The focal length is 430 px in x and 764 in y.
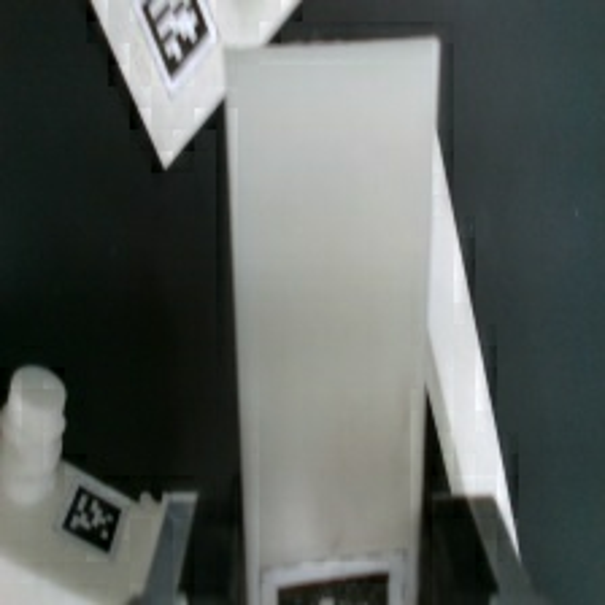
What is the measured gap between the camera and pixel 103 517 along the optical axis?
0.194m

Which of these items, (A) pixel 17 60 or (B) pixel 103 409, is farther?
(B) pixel 103 409

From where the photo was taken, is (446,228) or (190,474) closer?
(446,228)

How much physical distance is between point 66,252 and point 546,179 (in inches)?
9.29

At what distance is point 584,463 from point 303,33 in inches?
8.36

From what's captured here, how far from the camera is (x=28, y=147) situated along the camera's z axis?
7.42 inches

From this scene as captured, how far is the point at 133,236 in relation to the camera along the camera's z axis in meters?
0.200

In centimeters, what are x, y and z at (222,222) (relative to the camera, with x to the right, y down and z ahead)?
(-4.0, -2.0, 20.3)

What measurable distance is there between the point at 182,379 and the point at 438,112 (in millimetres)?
146

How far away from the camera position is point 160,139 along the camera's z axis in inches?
7.23

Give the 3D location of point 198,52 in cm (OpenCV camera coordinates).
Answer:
(-4.5, -5.8, 18.0)

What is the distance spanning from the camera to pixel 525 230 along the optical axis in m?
0.222

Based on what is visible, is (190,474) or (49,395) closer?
(49,395)

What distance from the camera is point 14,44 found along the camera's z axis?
181mm

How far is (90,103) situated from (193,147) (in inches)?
1.76

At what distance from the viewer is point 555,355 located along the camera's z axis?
23.6cm

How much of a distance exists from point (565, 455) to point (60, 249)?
0.903 feet

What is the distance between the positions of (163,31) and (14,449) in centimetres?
11.3

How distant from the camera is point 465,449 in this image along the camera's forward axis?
0.670 ft

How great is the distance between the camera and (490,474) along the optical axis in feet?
0.681

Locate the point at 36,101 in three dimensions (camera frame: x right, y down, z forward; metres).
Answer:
(-0.118, -0.048, 0.186)
